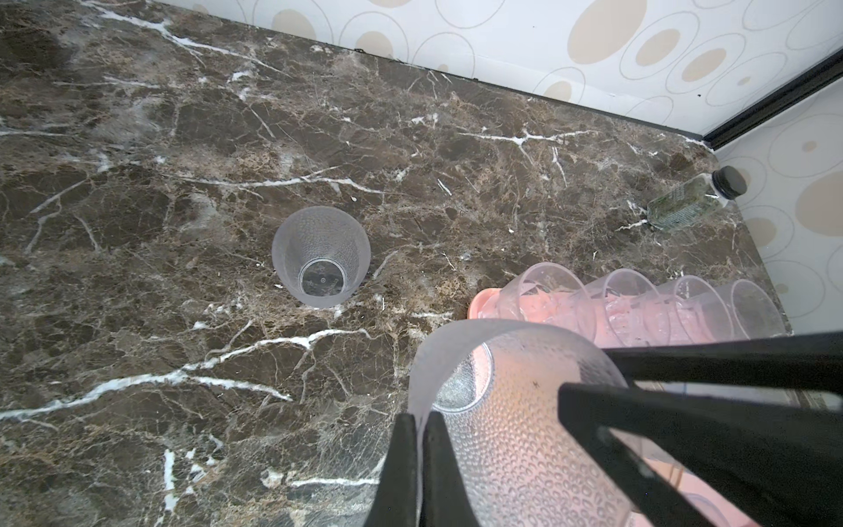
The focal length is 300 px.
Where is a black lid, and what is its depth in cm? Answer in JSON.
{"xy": [727, 180], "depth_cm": 39.2}
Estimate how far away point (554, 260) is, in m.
0.400
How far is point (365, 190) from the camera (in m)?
0.349
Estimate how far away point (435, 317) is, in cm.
32.4
